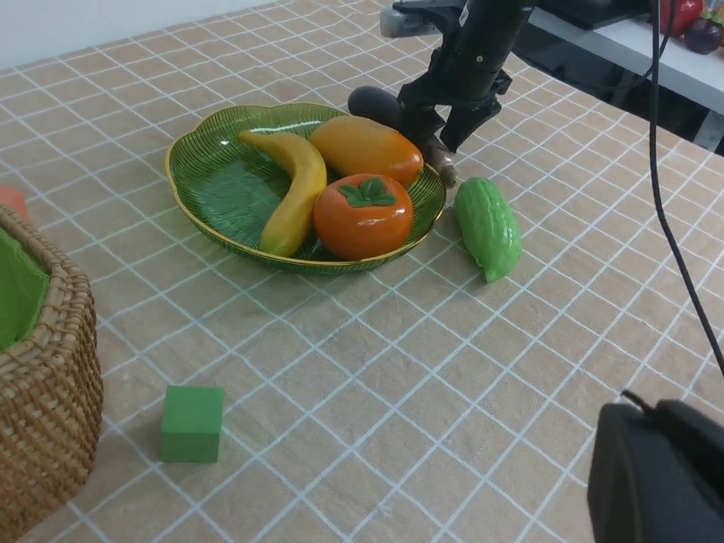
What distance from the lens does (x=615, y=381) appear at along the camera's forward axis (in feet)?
1.87

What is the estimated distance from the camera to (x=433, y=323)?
0.59 meters

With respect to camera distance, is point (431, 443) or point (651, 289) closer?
point (431, 443)

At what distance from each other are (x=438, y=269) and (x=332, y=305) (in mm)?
122

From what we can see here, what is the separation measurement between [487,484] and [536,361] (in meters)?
0.14

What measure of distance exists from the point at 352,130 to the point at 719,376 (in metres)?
0.40

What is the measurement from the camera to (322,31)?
1.02 meters

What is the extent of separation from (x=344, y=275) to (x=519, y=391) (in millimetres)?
183

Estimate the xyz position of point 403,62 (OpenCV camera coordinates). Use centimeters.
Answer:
(6.1, -30.6, 99.8)

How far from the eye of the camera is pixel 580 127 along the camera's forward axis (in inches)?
36.81

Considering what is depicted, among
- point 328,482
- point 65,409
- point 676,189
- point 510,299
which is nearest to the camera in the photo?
point 65,409

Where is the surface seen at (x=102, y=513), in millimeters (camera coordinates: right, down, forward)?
(-152, 142, 406)

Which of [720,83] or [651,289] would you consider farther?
[720,83]

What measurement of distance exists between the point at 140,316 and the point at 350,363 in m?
0.17

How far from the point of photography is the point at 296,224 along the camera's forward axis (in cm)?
57.5

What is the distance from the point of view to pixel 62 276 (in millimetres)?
360

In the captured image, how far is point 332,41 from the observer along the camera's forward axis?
1.00m

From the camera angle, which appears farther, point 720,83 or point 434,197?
point 720,83

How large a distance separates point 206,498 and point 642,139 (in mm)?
788

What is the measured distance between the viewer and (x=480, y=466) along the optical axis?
1.583ft

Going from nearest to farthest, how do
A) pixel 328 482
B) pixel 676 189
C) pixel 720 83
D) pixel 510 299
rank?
1. pixel 328 482
2. pixel 510 299
3. pixel 676 189
4. pixel 720 83

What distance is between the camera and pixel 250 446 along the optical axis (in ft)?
1.51

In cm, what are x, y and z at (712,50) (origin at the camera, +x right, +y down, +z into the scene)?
(60.4, -38.2, 117.0)
